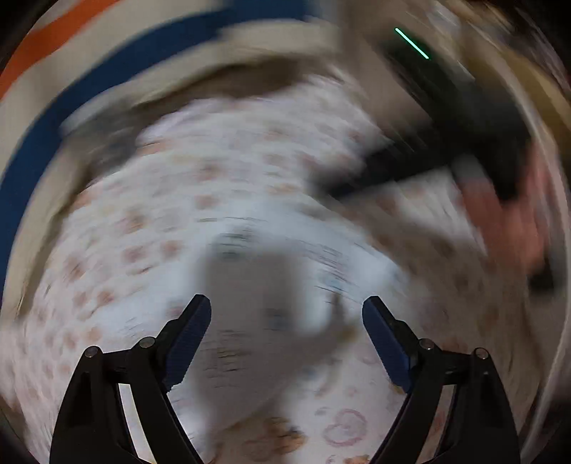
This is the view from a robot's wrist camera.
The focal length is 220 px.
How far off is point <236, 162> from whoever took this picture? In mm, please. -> Somewhere near 314 mm.
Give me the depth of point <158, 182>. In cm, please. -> About 26.0 cm from the camera.
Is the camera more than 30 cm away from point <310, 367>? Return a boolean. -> False
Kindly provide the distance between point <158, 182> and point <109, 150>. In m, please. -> About 0.090 m.
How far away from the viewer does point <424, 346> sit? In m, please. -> About 0.068 m.
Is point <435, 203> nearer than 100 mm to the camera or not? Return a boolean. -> False
